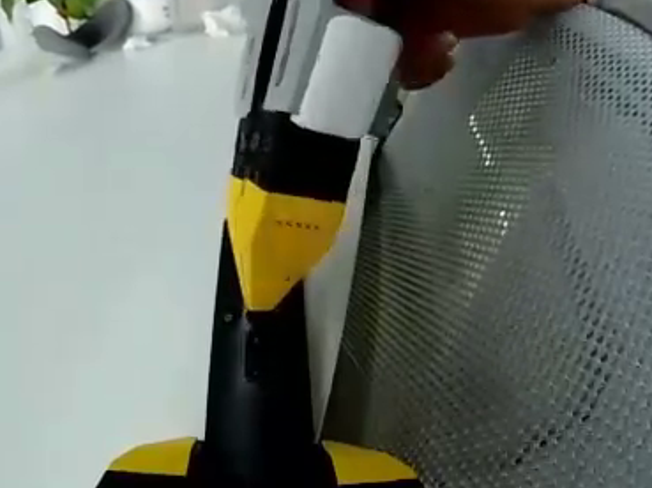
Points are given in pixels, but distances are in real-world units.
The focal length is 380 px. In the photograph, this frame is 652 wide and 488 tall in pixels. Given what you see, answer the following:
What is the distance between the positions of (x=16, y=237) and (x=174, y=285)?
126 mm

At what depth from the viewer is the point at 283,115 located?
0.303 ft

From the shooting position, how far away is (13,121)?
0.304m

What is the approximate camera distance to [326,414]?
144 mm

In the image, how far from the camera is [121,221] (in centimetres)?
19.6

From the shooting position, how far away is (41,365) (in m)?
0.126

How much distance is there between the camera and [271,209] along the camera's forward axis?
10.2 centimetres

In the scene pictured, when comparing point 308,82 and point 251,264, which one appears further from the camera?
point 251,264

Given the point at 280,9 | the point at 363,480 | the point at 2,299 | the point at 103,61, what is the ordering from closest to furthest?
the point at 363,480, the point at 280,9, the point at 2,299, the point at 103,61

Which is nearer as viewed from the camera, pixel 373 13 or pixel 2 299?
pixel 373 13

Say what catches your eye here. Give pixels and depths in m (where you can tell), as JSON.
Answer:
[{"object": "remote", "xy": [257, 402], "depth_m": 0.112}, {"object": "white perforated mesh", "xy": [601, 331]}]

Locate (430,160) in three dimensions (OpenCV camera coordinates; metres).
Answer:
(0.061, -0.048, 0.206)

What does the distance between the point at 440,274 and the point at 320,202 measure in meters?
0.085

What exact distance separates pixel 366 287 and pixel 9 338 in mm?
191

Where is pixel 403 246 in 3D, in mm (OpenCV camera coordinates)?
(42, 1, 197)

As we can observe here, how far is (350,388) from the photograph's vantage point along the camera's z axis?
0.155m

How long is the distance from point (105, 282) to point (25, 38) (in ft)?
2.406

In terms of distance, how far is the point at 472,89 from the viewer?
18.1 centimetres
